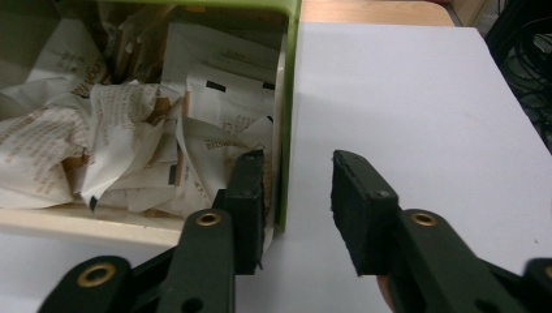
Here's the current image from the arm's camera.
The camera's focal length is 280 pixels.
Q1. Find any crumpled paper packets. Give the pixel, then the depth in centimetres. Answer 'none' if you can't see it.
A1. (116, 137), 11.0 cm

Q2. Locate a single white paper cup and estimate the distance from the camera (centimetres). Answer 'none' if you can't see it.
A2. none

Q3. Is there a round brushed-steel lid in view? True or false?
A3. False.

